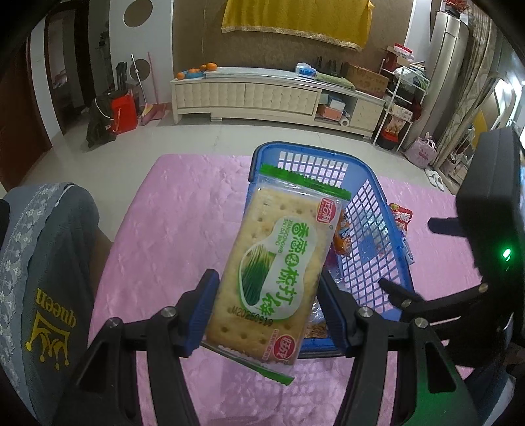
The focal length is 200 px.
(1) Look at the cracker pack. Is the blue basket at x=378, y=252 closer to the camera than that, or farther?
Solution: Farther.
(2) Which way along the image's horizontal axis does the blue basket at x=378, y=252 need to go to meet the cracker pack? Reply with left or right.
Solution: Left.
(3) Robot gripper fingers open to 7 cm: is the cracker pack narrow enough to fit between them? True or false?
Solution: True.
